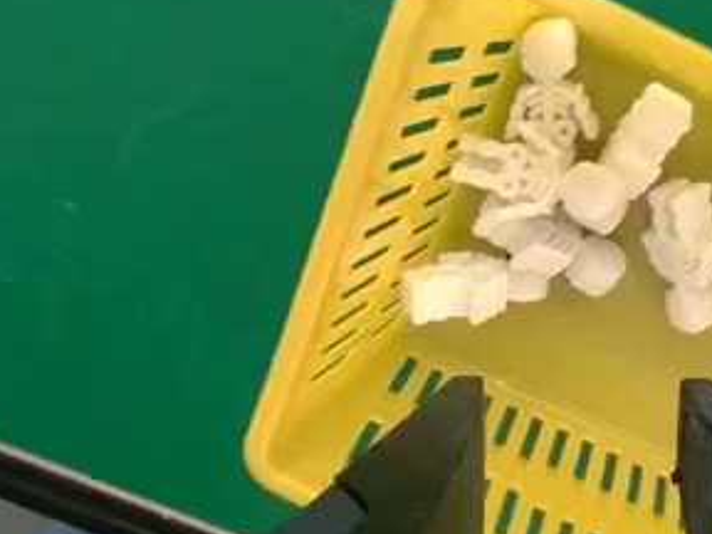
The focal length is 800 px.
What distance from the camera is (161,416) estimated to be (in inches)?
9.89

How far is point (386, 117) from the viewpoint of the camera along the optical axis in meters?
0.131

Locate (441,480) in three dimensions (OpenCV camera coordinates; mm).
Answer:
(8, 20, 75)

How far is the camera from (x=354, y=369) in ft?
0.612

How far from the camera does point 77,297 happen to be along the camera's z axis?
24.5cm

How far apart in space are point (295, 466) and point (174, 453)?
0.098 m

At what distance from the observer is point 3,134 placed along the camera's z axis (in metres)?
0.231

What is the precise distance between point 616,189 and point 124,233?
0.134m

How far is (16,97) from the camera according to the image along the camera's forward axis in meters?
0.225

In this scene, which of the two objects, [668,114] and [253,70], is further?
[253,70]

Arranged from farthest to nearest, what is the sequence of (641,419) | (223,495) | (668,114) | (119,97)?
(223,495) > (119,97) > (641,419) > (668,114)

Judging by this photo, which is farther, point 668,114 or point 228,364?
point 228,364

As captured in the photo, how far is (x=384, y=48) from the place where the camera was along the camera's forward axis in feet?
0.411

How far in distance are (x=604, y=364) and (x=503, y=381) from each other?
0.087ft

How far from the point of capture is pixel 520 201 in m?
0.163

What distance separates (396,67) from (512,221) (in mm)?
56

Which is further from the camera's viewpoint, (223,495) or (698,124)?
(223,495)

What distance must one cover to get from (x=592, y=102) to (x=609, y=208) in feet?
0.081

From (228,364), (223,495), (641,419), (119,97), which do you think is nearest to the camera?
(641,419)

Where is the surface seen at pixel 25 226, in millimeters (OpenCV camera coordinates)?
(-87, -11, 240)

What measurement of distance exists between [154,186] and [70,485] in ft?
0.371

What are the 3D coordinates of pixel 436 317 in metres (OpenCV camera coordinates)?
(0.018, 0.011, 0.174)

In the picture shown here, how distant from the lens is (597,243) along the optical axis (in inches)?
6.70
